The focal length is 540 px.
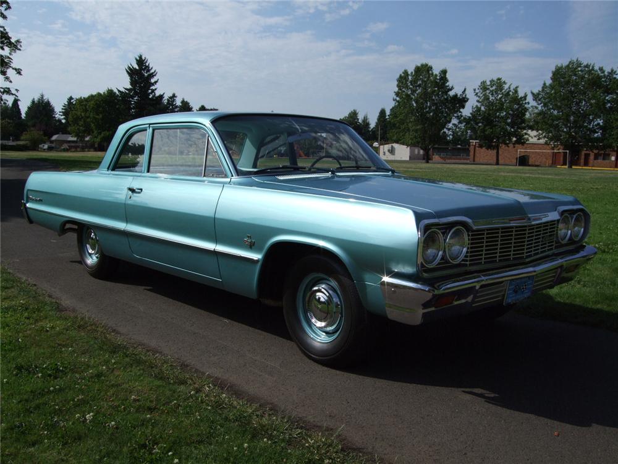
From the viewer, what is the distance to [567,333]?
14.0ft

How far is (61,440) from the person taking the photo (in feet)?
8.30

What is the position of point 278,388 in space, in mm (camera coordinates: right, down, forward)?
(-181, 927, 3207)

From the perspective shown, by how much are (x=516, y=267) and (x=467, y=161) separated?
7966 centimetres

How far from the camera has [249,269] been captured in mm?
3697

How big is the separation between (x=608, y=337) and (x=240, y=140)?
3.24m

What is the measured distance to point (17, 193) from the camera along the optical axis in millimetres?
14188

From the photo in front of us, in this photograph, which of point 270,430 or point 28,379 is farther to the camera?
point 28,379

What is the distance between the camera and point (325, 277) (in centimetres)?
344

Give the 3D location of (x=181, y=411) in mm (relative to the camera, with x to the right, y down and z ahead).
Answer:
(-662, 929, 2814)

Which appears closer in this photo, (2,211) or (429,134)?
(2,211)

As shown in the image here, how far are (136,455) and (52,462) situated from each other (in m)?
0.36

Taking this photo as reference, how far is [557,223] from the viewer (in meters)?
3.75

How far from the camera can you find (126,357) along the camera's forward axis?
352 centimetres

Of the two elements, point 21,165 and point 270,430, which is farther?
point 21,165

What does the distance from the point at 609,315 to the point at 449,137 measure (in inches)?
2912

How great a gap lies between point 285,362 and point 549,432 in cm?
163

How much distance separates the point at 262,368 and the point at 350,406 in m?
0.73

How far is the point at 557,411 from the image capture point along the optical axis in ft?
9.75

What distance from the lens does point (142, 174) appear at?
192 inches

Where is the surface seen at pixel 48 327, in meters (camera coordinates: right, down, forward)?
(-1.93, 0.71, 4.02)

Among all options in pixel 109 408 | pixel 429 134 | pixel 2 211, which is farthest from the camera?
pixel 429 134

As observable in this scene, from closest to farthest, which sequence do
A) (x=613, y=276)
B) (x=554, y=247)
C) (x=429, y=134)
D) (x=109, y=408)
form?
(x=109, y=408) < (x=554, y=247) < (x=613, y=276) < (x=429, y=134)
